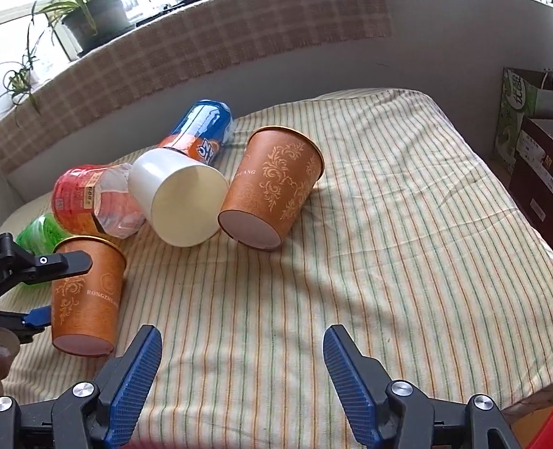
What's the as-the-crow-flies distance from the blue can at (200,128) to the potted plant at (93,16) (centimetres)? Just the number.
44.6
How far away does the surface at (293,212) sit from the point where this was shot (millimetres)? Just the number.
222
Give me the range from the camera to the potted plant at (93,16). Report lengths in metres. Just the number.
0.421
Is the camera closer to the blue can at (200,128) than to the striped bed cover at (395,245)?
no
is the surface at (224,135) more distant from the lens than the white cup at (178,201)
yes
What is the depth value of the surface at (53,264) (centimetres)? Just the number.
15.2
